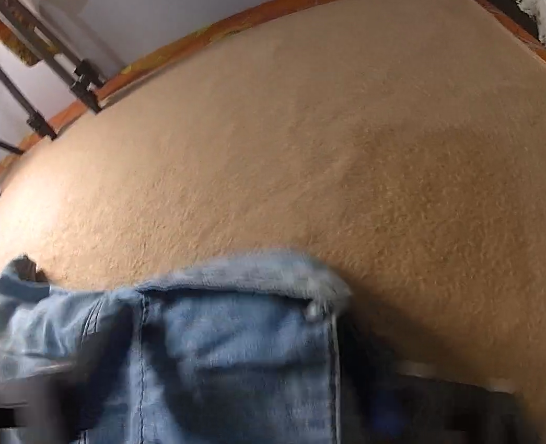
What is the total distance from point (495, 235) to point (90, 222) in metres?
0.268

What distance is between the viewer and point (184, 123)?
0.803 feet

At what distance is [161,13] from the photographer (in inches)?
13.41

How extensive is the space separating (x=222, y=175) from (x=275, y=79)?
0.093 meters

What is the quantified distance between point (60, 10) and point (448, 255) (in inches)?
19.97

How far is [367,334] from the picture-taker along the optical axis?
8.8 cm

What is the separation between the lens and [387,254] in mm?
132

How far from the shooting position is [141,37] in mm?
366

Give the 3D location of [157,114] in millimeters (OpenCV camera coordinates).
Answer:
(-105, -100, 272)

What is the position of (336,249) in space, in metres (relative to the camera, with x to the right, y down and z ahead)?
(0.029, 0.012, 0.142)

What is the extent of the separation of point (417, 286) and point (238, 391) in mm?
80

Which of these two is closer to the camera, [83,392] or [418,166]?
[83,392]

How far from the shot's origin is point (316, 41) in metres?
0.237

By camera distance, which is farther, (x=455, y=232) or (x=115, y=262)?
(x=115, y=262)

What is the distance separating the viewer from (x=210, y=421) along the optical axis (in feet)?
0.327

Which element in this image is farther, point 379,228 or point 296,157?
point 296,157

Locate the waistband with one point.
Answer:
[227, 326]

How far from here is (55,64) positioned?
0.961ft
